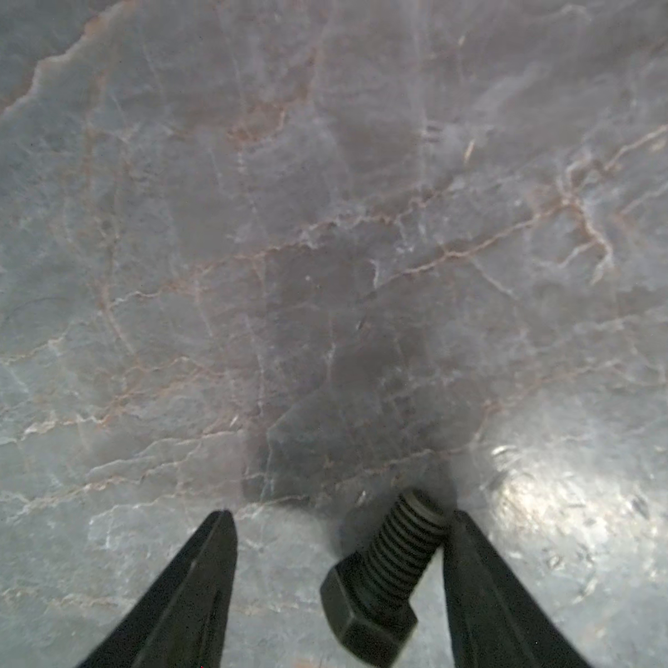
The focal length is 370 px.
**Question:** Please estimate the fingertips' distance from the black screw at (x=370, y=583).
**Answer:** 0.013 metres away.

